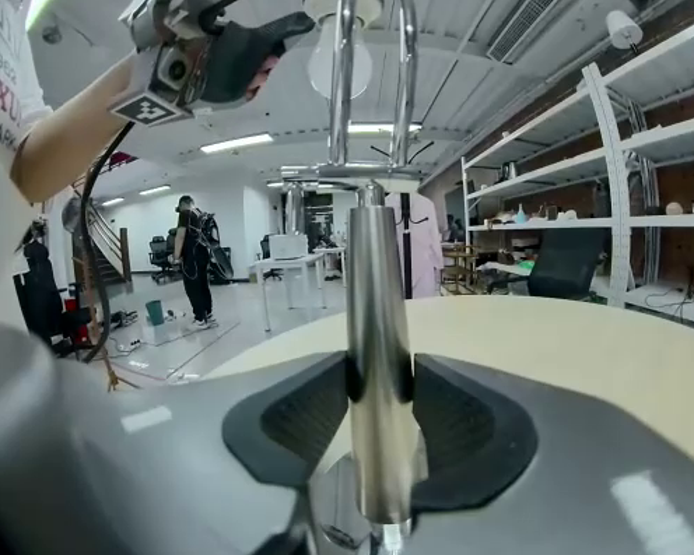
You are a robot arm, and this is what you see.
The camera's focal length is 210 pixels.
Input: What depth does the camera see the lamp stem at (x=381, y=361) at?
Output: 0.09 metres
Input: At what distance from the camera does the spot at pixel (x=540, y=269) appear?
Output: 0.99 metres
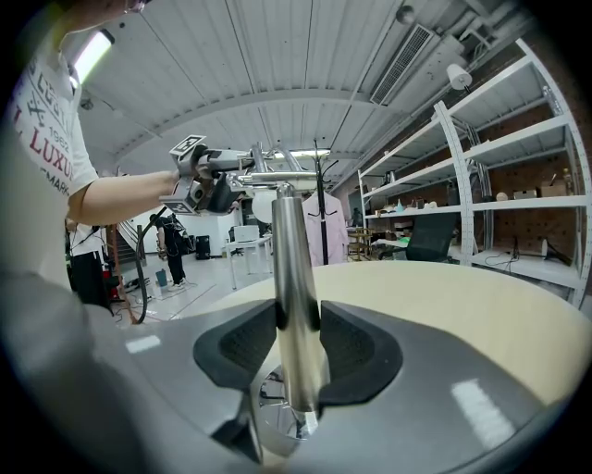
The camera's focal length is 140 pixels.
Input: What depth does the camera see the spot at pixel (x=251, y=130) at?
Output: 2.20 metres
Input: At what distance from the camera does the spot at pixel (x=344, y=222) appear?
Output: 1.30 metres
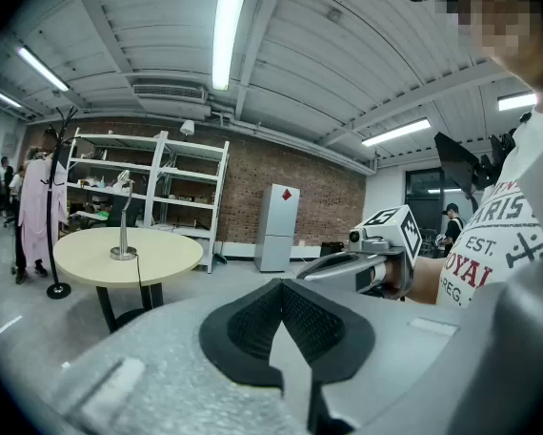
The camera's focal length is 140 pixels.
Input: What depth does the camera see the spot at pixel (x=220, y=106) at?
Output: 1.92 metres
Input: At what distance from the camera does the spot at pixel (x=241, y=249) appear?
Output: 2.72 metres
